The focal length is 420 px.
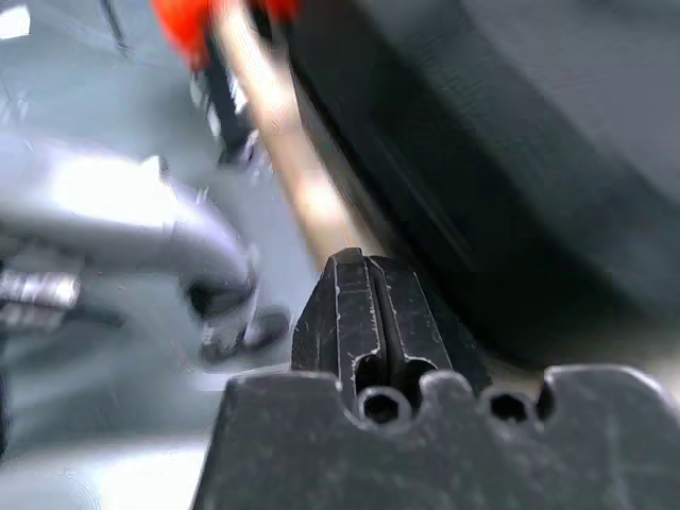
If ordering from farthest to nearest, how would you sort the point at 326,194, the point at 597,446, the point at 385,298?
the point at 326,194 > the point at 385,298 > the point at 597,446

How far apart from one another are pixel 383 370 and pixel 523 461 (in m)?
0.024

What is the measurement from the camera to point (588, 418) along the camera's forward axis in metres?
0.046

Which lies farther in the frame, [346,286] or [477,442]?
[346,286]

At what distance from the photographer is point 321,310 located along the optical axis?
0.073 metres

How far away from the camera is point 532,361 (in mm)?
95

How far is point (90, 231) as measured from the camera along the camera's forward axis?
29.1cm

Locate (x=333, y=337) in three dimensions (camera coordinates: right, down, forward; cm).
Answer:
(0.0, 1.3, 6.5)

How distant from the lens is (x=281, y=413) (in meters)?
0.048

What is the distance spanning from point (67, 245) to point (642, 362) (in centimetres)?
31.5

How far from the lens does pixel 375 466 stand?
41 millimetres

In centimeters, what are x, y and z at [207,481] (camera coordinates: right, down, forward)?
(-1.3, 2.3, 4.2)

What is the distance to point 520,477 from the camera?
0.132 feet

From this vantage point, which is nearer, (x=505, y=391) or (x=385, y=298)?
(x=505, y=391)

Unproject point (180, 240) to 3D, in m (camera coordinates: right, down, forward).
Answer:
(-0.140, -0.011, 0.378)

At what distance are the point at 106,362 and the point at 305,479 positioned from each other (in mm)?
939

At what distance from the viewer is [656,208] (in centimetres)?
7.7

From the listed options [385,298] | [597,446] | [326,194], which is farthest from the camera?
[326,194]

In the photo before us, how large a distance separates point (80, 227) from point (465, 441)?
307 millimetres

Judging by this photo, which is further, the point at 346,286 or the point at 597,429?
the point at 346,286

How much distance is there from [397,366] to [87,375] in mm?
945

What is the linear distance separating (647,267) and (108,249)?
1.070 ft

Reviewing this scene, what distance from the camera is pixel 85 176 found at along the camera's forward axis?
0.296 m
